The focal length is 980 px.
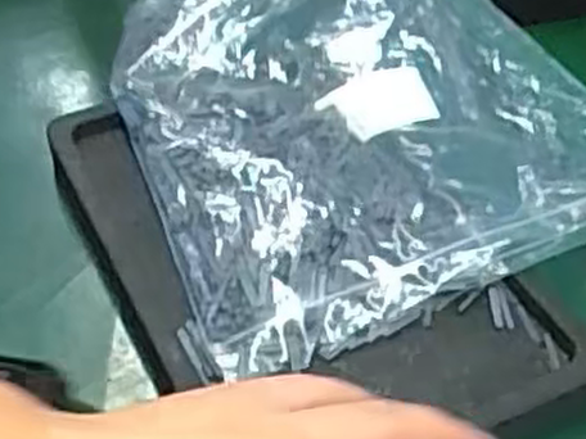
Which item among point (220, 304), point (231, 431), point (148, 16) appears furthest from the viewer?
point (148, 16)

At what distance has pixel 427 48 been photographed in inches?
20.09

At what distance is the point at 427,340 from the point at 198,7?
8.64 inches

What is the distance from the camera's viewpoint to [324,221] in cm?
42.0

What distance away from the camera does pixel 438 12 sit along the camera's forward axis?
547mm

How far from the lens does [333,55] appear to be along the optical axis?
0.523 m

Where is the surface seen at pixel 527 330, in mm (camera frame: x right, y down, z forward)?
(96, 45, 400)

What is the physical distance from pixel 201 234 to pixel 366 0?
7.56 inches

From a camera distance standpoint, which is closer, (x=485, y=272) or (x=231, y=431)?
(x=231, y=431)

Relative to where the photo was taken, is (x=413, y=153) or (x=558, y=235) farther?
(x=413, y=153)

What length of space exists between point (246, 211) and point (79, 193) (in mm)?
80

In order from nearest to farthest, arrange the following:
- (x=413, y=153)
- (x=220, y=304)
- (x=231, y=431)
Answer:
(x=231, y=431) < (x=220, y=304) < (x=413, y=153)

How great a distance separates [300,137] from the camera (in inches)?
18.29

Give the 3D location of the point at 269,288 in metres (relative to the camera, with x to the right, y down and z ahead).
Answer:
(-0.010, 0.028, 0.400)

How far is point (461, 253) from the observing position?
408 mm

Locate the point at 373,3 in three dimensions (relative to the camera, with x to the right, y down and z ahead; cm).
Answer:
(4.5, -12.0, 53.8)

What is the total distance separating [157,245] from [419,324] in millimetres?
117

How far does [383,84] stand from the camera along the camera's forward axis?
19.76 inches

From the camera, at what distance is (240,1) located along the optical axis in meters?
0.510

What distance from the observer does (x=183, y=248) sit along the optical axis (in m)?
0.424

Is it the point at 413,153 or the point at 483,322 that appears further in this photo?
the point at 413,153

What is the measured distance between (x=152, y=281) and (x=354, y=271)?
0.083 metres

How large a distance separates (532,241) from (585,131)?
0.085m
